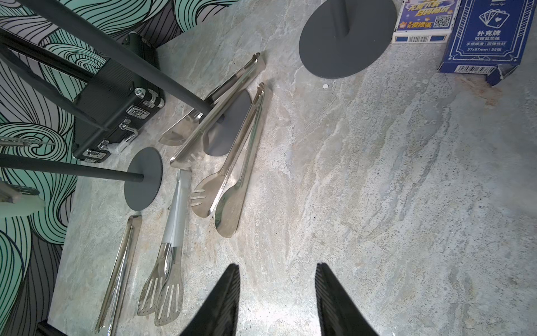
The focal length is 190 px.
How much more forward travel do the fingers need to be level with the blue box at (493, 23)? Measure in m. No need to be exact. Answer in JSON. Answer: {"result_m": 0.19}
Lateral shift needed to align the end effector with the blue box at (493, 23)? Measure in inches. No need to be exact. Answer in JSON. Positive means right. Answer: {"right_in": 9}
